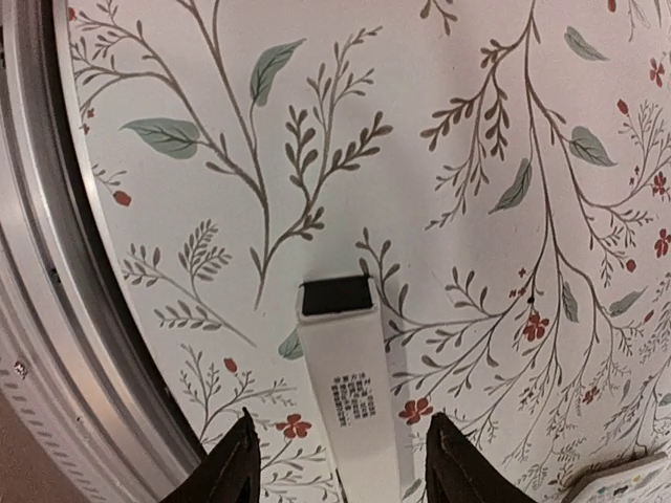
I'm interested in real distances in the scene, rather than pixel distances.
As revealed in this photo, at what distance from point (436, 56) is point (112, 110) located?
0.125m

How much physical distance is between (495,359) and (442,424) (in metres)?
0.092

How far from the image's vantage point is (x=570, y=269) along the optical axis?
0.475ft

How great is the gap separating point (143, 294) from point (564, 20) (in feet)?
0.710

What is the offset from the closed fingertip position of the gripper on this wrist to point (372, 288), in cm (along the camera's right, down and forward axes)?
(1.1, -3.8, 3.6)

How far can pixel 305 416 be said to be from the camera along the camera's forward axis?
0.545 feet

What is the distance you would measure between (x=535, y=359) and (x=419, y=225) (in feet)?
0.333

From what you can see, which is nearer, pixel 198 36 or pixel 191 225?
pixel 198 36

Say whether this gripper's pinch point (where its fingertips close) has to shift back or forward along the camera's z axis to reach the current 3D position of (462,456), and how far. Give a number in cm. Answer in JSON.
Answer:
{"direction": "back", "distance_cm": 2.6}

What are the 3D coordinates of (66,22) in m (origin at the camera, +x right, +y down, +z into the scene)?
(-0.113, -0.095, 0.099)

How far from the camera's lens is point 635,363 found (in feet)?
0.562

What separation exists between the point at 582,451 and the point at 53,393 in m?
0.368

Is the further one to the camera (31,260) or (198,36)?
(31,260)

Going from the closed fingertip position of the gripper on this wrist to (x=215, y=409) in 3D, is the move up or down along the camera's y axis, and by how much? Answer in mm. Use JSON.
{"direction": "down", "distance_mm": 30}

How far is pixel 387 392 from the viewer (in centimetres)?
13.0

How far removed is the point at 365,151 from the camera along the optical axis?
0.410 feet

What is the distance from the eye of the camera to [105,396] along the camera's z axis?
160 millimetres

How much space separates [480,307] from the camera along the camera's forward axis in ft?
0.487

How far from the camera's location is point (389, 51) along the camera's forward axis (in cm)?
11.3

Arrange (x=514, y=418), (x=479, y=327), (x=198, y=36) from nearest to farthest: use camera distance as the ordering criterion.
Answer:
(x=198, y=36)
(x=479, y=327)
(x=514, y=418)

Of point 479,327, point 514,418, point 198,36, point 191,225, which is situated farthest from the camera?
point 514,418

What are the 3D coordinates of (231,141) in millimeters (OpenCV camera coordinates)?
(-38, -39, 122)

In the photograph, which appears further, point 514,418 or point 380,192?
point 514,418

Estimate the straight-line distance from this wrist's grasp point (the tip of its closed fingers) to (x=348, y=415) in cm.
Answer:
4.1

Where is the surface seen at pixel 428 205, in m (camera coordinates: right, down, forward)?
(0.035, -0.016, 0.133)

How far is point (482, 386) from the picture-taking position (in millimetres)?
165
